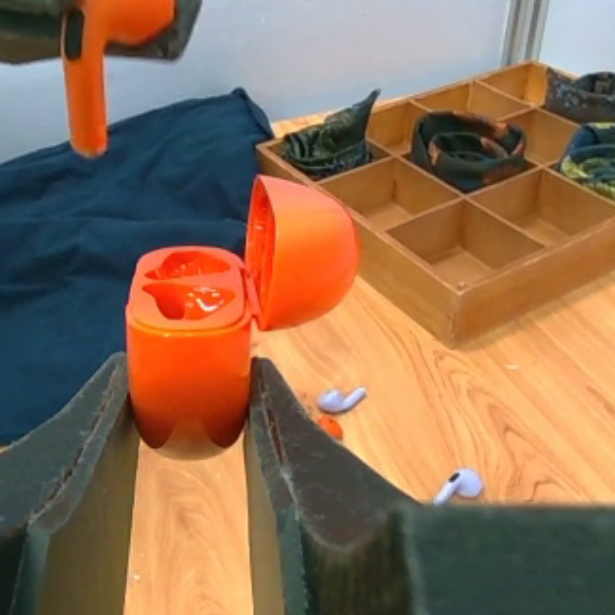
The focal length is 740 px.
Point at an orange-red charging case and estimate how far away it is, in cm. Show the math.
Position in the image: (199, 298)
Endpoints: (136, 419), (309, 188)
Apparent size = sqrt((309 - 136)^2 + (419 - 188)^2) = 289 px
Real size: about 4.7 cm
Distance from the camera = focal length * real size / apparent size = 740 * 4.7 / 289 = 12.0 cm
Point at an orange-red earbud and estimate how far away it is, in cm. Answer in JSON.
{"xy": [127, 4], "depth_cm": 10.7}
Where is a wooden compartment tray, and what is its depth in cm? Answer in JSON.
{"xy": [472, 260], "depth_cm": 57.9}
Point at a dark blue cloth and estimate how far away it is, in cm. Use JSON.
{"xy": [44, 231], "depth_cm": 61.5}
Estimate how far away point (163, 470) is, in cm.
43.8
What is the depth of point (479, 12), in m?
0.850
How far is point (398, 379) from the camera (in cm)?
48.6
